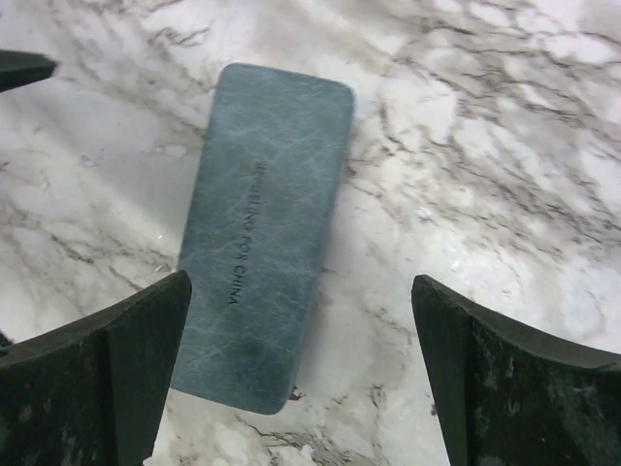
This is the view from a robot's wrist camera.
What distance separates point (376, 161) from the camera? Answer: 0.21 meters
For point (223, 219) and point (396, 323), whose distance to the camera is larger? Answer: point (396, 323)
Now find how far point (395, 361) is from point (376, 161). Answer: 0.11 meters
Which is further off, point (253, 91) or point (126, 392)? Answer: point (253, 91)
